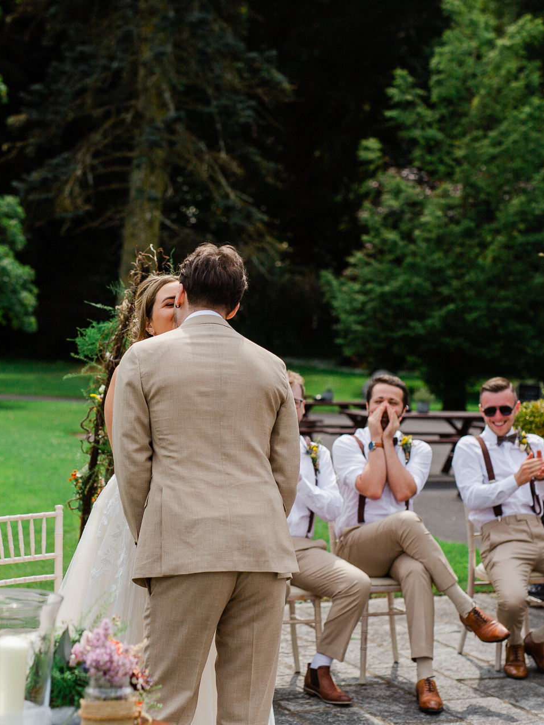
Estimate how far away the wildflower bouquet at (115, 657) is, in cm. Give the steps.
Edges: (109, 618), (109, 699)
Actual size ≈ 17.4 cm
Size in the image = 699 − 618 = 81 px
Focal length ≈ 880 px
Distance from the camera = focal length × actual size ÷ size in the image = 880 × 17.4 ÷ 81 = 189.0 cm
